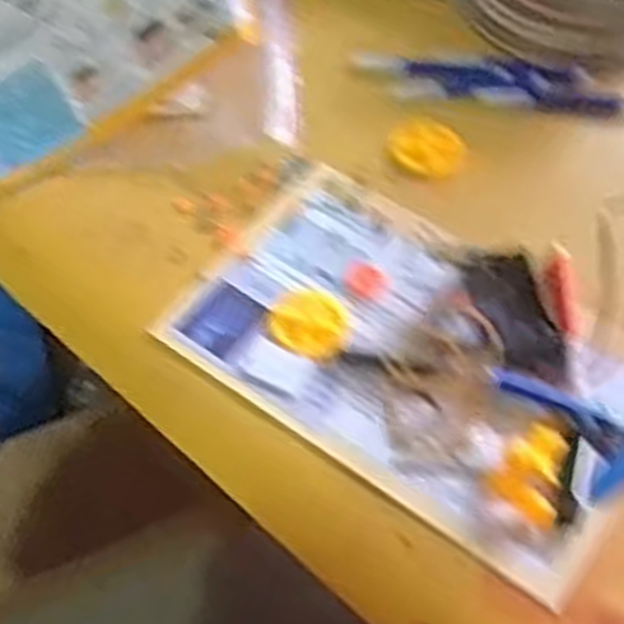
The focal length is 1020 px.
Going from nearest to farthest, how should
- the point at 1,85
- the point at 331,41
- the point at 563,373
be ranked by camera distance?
the point at 563,373 → the point at 1,85 → the point at 331,41

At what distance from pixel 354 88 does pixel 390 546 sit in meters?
0.258

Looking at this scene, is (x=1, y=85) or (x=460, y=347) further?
(x=1, y=85)

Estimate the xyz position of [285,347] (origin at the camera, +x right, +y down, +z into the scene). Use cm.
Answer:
(-1.2, 1.6, 47.3)

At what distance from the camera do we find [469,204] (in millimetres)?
533

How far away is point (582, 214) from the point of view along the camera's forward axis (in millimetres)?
535

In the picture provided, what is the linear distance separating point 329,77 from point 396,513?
0.251m

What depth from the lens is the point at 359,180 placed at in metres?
0.540

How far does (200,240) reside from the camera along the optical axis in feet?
1.656

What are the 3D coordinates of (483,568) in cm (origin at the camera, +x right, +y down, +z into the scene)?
(6.8, 10.4, 42.6)

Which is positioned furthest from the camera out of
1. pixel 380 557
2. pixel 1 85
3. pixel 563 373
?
pixel 1 85

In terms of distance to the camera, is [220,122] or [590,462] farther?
[220,122]

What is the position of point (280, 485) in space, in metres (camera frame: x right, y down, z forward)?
(-0.014, 0.074, 0.438)

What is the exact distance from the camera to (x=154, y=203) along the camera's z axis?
1.690 feet

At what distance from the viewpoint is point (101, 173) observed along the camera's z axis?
521 millimetres

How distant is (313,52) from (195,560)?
771 millimetres

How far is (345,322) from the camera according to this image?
0.479m

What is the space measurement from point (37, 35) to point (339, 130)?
172 millimetres

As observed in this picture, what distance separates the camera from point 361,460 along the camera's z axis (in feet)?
1.470

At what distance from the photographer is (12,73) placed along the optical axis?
534mm

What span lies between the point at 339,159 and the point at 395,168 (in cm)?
3.0

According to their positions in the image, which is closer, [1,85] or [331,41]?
[1,85]

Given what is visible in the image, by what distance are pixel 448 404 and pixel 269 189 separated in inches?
5.89
